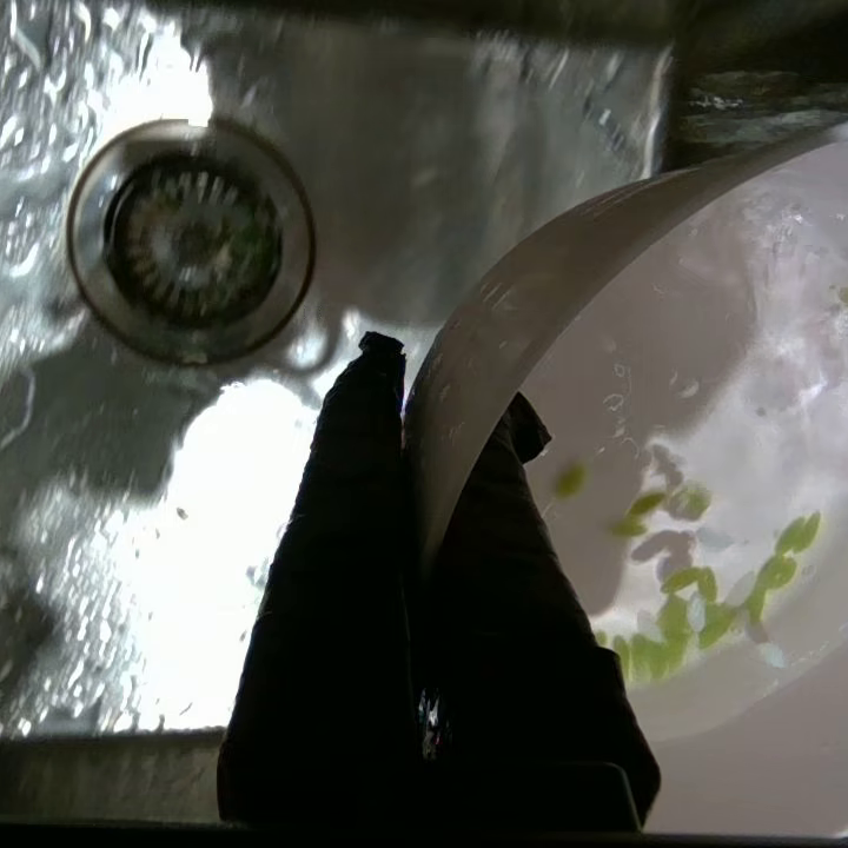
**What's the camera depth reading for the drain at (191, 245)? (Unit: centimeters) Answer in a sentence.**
By my estimate, the drain at (191, 245) is 39.5 cm from the camera.

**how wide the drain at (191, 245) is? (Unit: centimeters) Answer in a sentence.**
To fit around the drain at (191, 245), the fingers should spread 12.2 cm.

